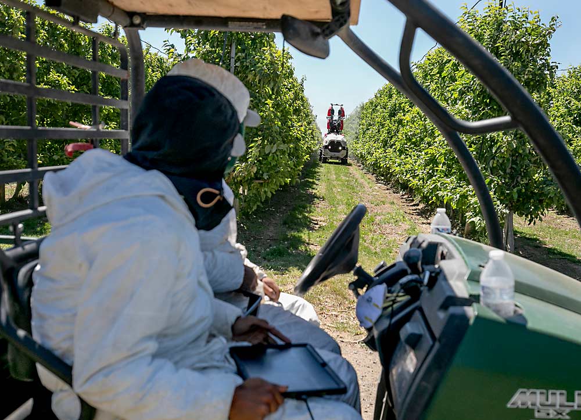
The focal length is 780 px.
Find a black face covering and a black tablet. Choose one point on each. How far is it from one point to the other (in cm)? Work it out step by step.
Black face covering: pixel (187, 142), depth ≈ 184.5 cm
Black tablet: pixel (289, 368), depth ≈ 201.0 cm
Offset in the image plane ≈ 61.9 cm
Depth offset = 201.0 - 184.5 = 16.5 cm
Distance = sqrt(offset in the image plane^2 + depth offset^2) = sqrt(61.9^2 + 16.5^2) = 64.1 cm
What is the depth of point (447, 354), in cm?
170.7
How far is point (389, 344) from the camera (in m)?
2.037
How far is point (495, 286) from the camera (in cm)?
174.7
